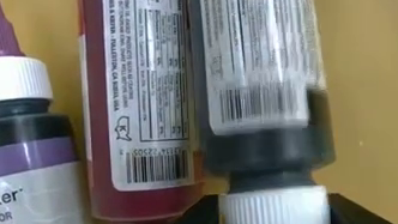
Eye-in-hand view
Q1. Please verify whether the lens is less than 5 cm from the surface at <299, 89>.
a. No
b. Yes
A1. a. No

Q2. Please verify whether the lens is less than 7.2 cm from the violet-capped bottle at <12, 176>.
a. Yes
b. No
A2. b. No

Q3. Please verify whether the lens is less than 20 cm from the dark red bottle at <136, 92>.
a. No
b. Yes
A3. b. Yes

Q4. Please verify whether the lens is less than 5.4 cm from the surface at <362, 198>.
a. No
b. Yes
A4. a. No

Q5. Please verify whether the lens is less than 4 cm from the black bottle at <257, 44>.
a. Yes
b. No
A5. b. No

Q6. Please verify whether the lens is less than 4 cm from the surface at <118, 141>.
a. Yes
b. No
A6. b. No

